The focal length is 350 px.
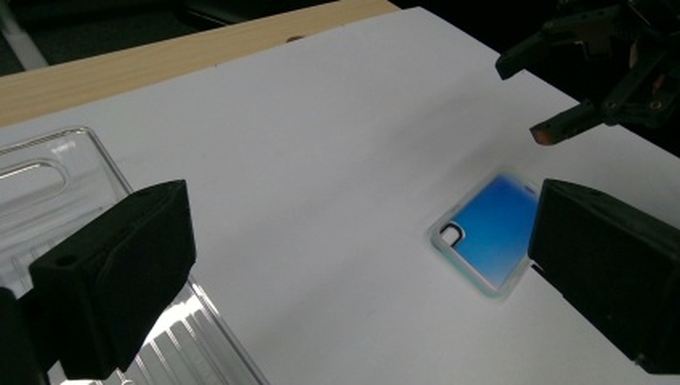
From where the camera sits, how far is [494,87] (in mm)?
476

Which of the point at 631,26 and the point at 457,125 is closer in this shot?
the point at 631,26

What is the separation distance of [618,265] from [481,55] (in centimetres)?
54.0

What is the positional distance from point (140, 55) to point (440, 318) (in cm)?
42.1

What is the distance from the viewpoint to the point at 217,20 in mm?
869

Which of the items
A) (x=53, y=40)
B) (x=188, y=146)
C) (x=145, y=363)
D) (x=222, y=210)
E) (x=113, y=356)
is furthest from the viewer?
(x=53, y=40)

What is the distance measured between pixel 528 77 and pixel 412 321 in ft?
1.435

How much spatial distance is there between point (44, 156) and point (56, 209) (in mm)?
63

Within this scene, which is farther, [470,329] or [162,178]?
[162,178]

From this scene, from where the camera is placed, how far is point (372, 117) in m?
0.382

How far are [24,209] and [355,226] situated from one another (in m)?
0.238

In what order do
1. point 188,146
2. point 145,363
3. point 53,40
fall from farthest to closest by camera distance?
point 53,40 > point 188,146 > point 145,363

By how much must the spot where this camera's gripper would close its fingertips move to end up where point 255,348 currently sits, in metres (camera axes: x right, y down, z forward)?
(-0.062, 0.096, 0.106)

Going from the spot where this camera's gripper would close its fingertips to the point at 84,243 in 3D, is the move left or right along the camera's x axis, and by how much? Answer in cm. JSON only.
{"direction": "left", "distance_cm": 5.5}

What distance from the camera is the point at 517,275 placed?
0.291m

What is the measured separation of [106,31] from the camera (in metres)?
1.432

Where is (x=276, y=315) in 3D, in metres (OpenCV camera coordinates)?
(-0.042, 0.082, 0.233)

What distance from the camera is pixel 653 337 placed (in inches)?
2.43

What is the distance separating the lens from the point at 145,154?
11.46 inches

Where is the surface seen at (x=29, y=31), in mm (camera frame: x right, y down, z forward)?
(-1192, -620, 1332)

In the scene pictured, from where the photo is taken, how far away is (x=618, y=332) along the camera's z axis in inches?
2.66

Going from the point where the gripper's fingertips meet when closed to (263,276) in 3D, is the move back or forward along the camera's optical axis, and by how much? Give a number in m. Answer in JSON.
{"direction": "forward", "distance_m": 0.135}

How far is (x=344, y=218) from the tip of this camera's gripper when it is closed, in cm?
18.1

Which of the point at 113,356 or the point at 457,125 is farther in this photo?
the point at 457,125

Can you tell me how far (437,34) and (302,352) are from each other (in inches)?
19.83

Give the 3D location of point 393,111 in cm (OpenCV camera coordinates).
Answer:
(6.1, -9.2, 39.6)

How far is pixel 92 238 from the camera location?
63 mm
